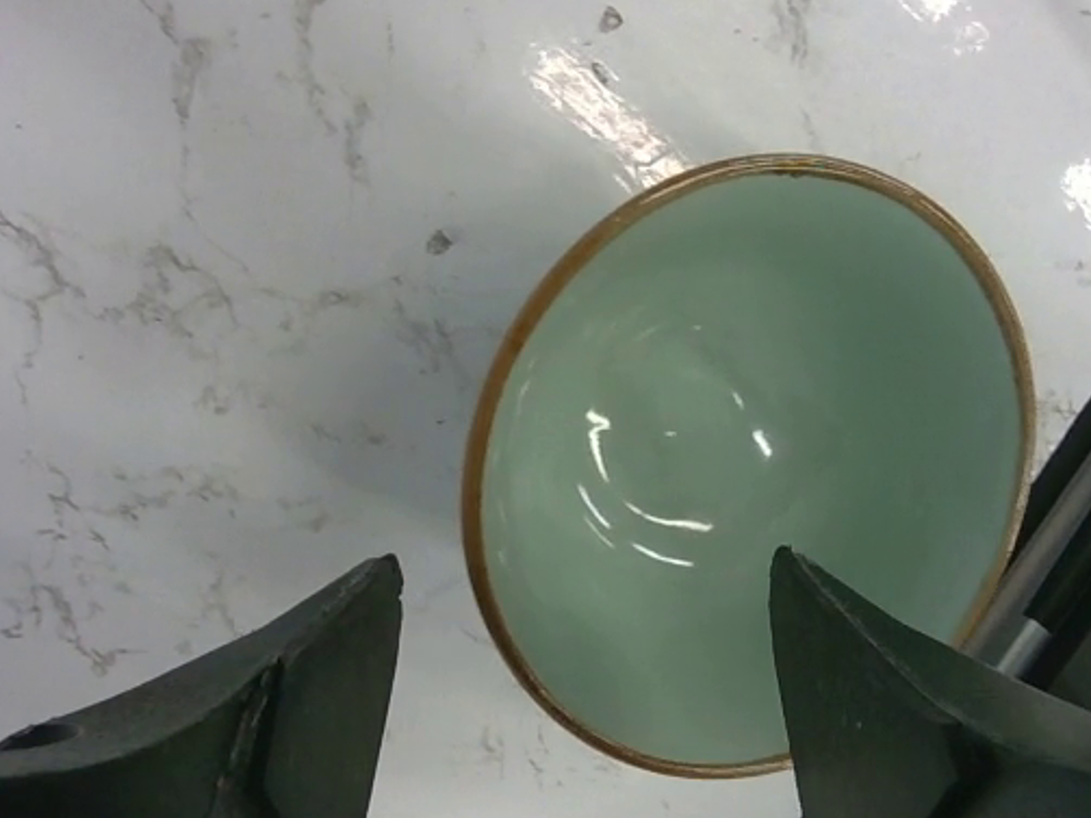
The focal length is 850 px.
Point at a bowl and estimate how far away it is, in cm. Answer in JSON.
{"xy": [771, 356], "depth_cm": 20.0}
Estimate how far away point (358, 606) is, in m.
0.121
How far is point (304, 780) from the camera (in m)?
0.099
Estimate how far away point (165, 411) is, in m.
0.181
